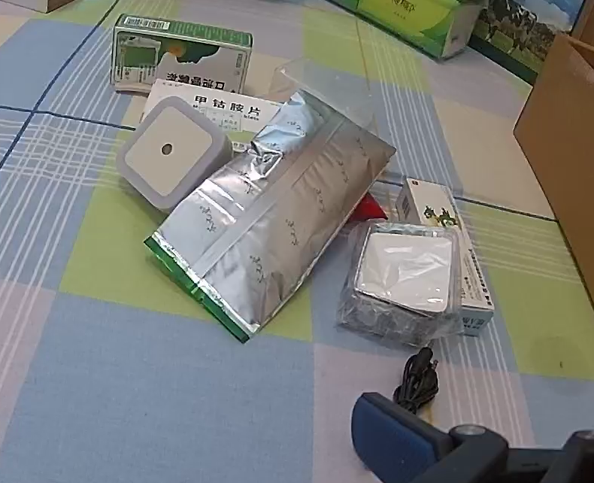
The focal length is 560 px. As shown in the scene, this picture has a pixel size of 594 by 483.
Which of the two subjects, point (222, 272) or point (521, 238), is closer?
point (222, 272)

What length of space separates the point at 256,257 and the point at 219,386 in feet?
0.25

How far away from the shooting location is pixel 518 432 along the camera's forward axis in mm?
312

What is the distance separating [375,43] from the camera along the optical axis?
2.158 ft

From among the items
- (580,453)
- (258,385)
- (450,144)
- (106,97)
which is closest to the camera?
(580,453)

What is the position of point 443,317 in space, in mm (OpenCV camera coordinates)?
(86, 43, 317)

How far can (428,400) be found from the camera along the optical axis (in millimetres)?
305

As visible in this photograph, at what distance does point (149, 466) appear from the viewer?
0.24 m

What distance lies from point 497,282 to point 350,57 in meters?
0.32

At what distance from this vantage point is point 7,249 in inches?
11.86

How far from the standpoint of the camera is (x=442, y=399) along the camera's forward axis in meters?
0.31

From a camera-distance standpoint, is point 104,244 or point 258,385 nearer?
point 258,385

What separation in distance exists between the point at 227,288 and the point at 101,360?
8.1 cm

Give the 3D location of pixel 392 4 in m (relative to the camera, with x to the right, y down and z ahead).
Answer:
(0.133, -0.297, 0.667)

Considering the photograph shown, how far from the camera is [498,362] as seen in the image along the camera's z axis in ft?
1.14

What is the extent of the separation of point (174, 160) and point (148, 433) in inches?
6.77

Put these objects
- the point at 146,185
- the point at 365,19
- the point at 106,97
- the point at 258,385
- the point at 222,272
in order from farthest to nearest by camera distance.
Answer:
the point at 365,19 → the point at 106,97 → the point at 146,185 → the point at 222,272 → the point at 258,385

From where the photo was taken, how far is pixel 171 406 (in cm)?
26.3

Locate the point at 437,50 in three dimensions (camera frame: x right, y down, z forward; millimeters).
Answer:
(183, -234, 657)

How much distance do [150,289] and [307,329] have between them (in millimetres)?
93

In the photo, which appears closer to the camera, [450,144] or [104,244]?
[104,244]

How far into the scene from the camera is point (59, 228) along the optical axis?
1.068 feet

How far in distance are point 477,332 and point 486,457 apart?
28.0 centimetres
